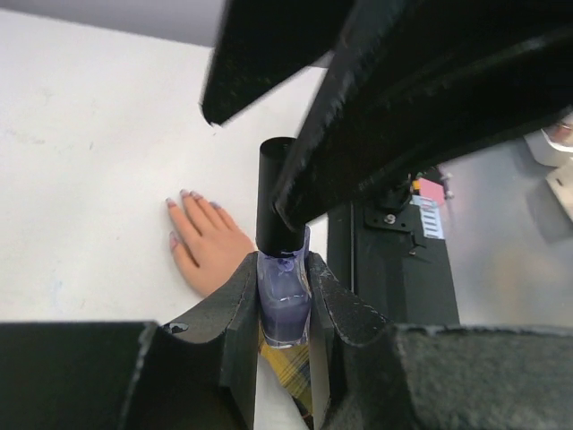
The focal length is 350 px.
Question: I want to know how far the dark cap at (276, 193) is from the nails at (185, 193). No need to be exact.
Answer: ~389 millimetres

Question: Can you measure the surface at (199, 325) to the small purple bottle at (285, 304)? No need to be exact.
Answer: ~42 millimetres

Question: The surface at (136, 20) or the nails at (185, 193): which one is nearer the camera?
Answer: The nails at (185, 193)

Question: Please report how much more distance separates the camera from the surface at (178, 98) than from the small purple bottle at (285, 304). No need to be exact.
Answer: ~453 millimetres

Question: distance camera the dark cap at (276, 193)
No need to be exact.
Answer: ~96 millimetres

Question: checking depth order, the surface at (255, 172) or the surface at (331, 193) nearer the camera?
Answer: The surface at (331, 193)

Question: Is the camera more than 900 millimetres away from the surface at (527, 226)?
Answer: No

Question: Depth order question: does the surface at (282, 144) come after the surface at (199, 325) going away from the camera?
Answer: Yes

